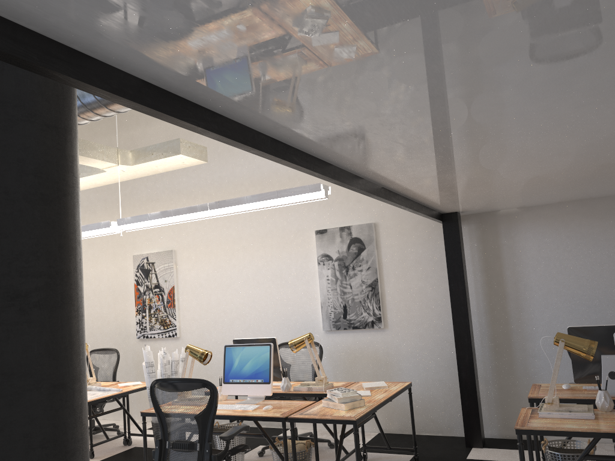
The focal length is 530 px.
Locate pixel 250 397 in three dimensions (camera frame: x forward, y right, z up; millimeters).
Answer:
(4549, -490, -1359)

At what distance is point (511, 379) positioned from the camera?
209 inches

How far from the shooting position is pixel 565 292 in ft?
16.9

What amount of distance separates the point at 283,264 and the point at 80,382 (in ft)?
14.5

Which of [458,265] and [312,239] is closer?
[458,265]

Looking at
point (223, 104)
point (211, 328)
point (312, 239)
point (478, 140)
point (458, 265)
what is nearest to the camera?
point (223, 104)

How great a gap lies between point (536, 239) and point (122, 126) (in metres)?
5.89

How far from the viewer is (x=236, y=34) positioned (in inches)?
55.2

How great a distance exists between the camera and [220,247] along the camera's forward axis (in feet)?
23.0

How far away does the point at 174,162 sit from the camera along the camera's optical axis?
18.8 ft

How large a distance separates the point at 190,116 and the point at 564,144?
2.07 m

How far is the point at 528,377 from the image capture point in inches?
207

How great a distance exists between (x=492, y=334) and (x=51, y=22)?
5.06 metres

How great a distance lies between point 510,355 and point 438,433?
1.13 metres

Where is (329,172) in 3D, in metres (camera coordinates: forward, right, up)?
(2.86, 0.12, 0.36)

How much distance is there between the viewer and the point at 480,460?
4.73 m

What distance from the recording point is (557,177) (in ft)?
12.7

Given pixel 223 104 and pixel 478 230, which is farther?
pixel 478 230

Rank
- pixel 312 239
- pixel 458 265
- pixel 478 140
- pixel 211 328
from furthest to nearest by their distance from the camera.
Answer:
pixel 211 328
pixel 312 239
pixel 458 265
pixel 478 140

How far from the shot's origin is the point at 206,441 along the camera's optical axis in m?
3.59

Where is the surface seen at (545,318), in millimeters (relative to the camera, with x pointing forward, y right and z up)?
(5212, 2330, -781)

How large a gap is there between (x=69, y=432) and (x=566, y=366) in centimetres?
458

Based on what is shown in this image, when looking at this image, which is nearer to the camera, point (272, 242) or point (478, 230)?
point (478, 230)
